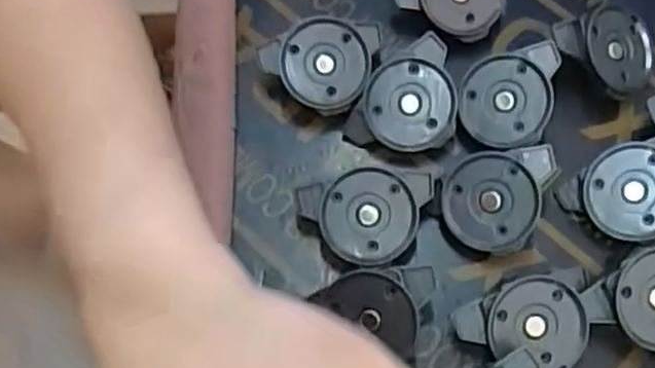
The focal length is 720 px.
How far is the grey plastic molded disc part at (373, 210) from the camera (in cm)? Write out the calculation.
Edges: (295, 196), (434, 196)
Real size ≈ 6.2 cm
Apparent size = 434 - 295 = 139 px
Distance = focal length × real size / apparent size = 720 × 6.2 / 139 = 32.1 cm
